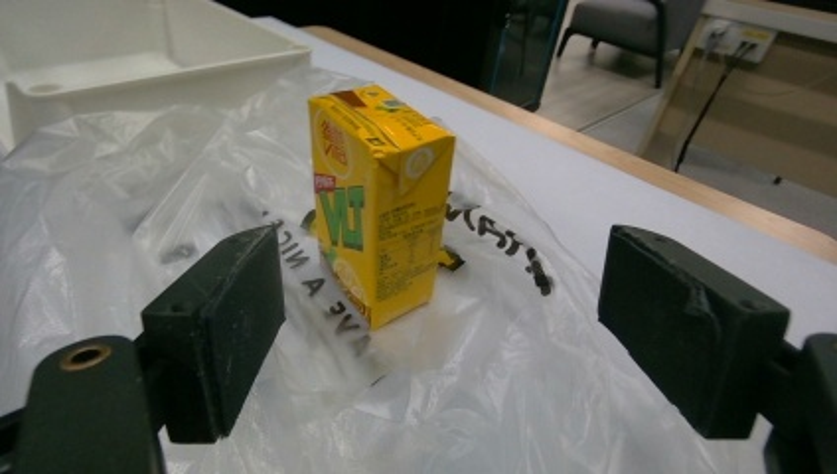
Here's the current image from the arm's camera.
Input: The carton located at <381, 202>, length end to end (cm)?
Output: 12.1 cm
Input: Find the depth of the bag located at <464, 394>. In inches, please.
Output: 7.9 in
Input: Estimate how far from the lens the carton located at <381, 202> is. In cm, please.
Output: 18.1 cm
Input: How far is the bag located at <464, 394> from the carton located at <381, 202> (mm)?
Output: 98 mm
